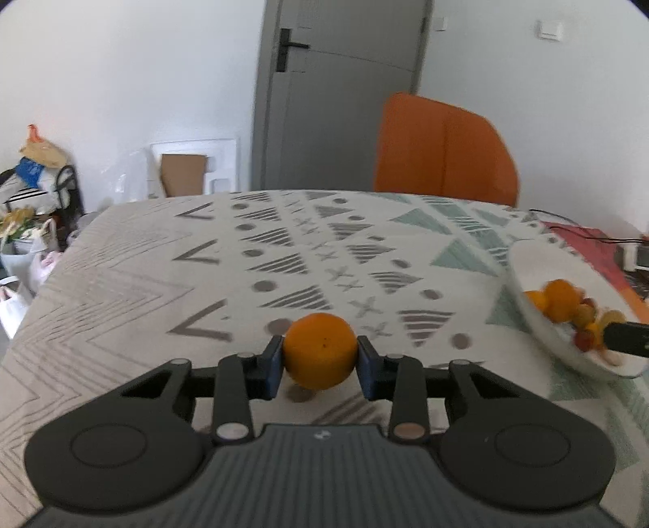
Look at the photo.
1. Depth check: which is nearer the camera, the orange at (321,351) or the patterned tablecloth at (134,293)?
The orange
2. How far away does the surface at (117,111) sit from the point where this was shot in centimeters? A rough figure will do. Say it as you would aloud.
One hundred eight centimetres
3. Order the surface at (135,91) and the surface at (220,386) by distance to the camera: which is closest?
The surface at (220,386)
